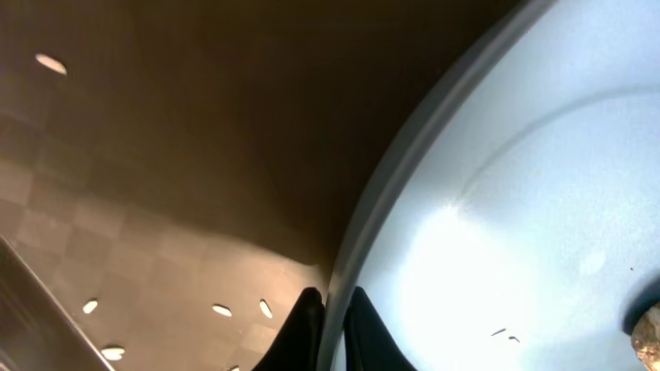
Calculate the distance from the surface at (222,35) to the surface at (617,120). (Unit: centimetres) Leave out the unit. 11.0
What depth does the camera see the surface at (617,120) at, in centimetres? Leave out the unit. 9.5
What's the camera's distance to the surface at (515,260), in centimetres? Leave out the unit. 10.8
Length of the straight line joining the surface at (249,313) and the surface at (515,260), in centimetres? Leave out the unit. 8.9
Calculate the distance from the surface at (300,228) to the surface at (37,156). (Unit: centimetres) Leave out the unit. 7.0
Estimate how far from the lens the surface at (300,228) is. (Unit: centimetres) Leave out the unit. 10.0
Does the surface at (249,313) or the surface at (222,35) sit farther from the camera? surface at (249,313)
